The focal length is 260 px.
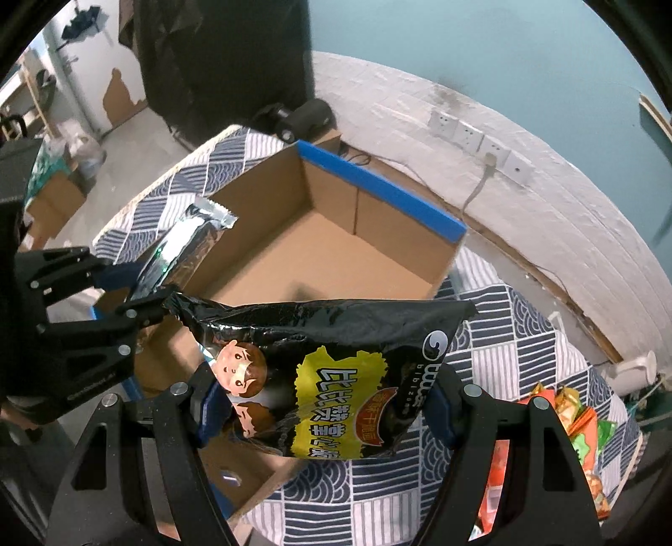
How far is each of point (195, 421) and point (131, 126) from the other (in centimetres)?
245.6

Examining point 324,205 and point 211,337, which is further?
point 324,205

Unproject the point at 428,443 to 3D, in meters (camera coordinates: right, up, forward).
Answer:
(0.104, -0.172, 0.204)

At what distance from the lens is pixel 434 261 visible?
0.26 m

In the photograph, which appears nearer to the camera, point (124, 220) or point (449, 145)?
point (124, 220)

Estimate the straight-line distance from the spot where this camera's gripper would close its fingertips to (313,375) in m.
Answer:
0.06

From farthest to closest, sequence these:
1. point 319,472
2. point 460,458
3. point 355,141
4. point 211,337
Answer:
point 355,141, point 319,472, point 211,337, point 460,458

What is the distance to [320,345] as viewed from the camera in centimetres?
7.2

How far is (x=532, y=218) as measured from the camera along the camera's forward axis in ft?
1.90

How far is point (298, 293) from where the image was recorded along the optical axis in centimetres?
30.3

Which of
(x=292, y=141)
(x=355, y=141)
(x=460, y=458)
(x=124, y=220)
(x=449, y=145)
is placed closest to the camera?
(x=460, y=458)

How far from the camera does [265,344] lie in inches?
2.88

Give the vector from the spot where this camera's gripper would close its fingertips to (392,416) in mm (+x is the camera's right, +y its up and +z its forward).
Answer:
(23, -15, -48)

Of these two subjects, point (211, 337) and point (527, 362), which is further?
point (527, 362)

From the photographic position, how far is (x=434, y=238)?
242mm

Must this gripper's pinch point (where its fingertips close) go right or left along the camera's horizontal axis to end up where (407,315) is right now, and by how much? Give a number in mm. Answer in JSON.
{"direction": "right", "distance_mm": 24}

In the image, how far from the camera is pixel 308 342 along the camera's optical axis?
0.07 m

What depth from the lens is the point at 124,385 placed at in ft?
0.47

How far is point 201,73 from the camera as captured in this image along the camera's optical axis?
52.2 cm

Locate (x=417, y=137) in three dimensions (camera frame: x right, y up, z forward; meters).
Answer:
(0.295, 0.434, 0.718)

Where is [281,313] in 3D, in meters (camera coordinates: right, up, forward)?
(-0.014, -0.013, 0.081)

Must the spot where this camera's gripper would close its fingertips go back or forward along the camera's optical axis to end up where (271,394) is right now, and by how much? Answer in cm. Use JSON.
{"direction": "back", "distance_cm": 5.3}

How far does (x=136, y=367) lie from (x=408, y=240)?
0.30m

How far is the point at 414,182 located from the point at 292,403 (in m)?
0.93

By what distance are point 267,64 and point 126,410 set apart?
0.94 m

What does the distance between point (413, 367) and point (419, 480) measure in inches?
8.87

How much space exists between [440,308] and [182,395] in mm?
90
